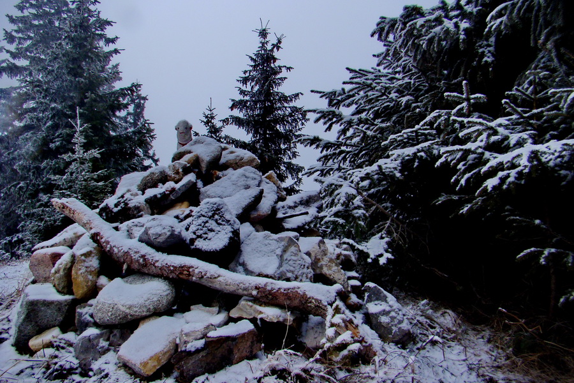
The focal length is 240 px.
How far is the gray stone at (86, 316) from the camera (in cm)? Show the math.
Opposite edges: (94, 299), (79, 333)
Physical span ≈ 44.0 cm
Span in the image = √((94 - 79)² + (333 - 299)²) = 37 px
Depth = focal length · physical span / span in the image = 240 · 44.0 / 37 = 285.4 cm
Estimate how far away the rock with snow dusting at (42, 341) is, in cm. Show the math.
Opposite edges: (29, 347), (60, 331)
Physical span ≈ 39.7 cm
Span in the image = √((60 - 29)² + (347 - 331)²) = 35 px
Depth = focal length · physical span / span in the image = 240 · 39.7 / 35 = 272.2 cm
